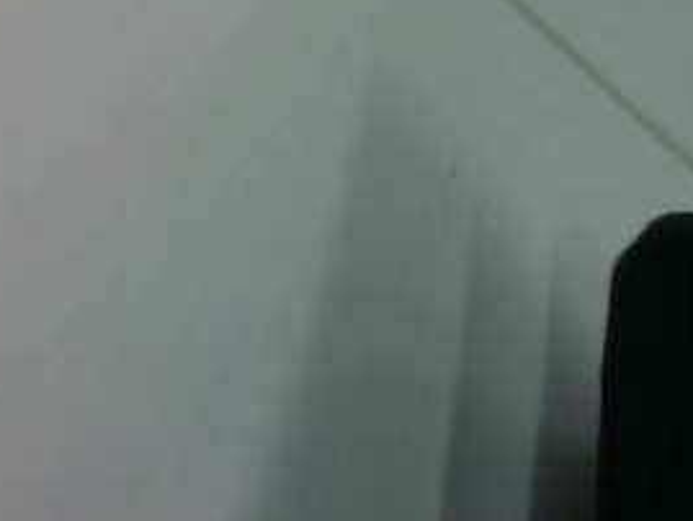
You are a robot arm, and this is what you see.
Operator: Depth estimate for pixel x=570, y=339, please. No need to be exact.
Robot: About 28 cm.
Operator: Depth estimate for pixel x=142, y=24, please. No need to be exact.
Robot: About 22 cm.
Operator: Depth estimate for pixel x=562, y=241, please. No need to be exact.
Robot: About 29 cm.
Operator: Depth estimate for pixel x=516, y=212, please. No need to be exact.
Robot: About 28 cm.
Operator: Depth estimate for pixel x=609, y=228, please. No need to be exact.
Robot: About 30 cm.
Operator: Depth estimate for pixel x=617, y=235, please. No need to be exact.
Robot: About 31 cm.
